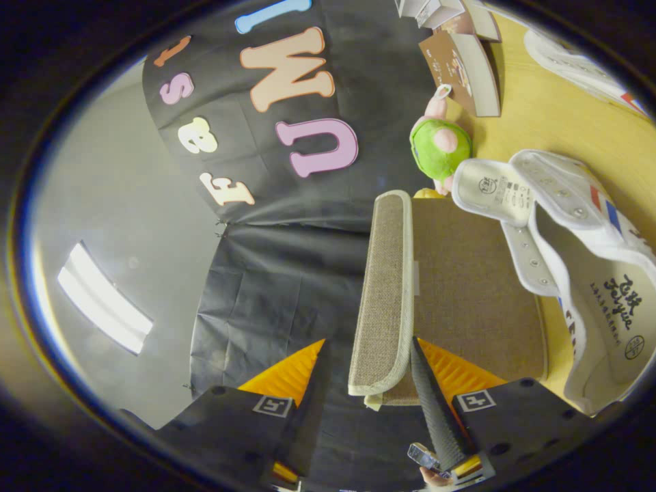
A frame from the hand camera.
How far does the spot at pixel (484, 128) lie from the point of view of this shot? Approx. 9.7 inches.
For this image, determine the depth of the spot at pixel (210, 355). Approx. 39.5 inches.
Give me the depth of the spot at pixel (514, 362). Approx. 4.1 inches.
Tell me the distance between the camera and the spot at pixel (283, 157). Approx. 35.4 inches.
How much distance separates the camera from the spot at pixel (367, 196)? Approx. 38.2 inches.
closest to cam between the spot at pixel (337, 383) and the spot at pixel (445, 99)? The spot at pixel (445, 99).
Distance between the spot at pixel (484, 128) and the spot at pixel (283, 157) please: Approx. 32.2 inches.
